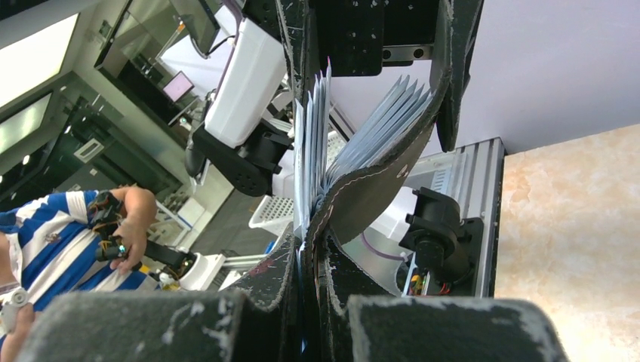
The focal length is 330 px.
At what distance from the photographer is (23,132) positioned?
4.22m

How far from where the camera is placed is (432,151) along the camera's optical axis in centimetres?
75.7

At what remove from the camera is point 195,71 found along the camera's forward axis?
332.1cm

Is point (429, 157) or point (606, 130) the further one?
point (429, 157)

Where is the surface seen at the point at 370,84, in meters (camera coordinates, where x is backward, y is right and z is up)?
(-0.687, 0.105, 0.209)

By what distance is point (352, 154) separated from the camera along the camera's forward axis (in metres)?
0.12

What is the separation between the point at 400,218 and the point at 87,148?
514.7cm

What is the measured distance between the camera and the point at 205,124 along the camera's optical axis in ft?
1.38

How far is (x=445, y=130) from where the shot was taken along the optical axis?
146 millimetres

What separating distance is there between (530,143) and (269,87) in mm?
551

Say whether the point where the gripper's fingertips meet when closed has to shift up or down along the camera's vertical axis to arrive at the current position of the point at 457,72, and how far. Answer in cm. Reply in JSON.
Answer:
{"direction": "up", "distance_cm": 6.9}

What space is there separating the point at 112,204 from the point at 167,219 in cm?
352.9

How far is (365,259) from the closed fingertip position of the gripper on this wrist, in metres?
0.54

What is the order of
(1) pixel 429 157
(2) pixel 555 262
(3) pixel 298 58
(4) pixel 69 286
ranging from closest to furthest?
(3) pixel 298 58 < (2) pixel 555 262 < (1) pixel 429 157 < (4) pixel 69 286

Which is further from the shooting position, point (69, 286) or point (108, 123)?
point (108, 123)

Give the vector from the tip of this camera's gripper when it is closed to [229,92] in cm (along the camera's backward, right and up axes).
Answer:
(-22.3, -10.0, 12.4)

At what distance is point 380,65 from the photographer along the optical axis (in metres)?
0.20

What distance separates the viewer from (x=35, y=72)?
12.912 feet

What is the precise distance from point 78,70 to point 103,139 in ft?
3.01

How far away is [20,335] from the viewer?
32.18 inches

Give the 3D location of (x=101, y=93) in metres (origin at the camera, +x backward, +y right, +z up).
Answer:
(-4.270, -2.893, 1.183)

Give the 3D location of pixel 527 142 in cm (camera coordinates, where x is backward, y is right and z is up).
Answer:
(-64.0, 41.1, 8.0)

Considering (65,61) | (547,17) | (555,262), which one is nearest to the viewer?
(555,262)

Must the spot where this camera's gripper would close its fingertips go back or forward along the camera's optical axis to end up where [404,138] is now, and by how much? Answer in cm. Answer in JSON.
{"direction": "back", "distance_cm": 2.7}

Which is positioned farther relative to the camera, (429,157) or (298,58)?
(429,157)

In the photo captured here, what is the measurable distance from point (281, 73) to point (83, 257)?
2.965 feet

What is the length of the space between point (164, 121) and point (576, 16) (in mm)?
4693
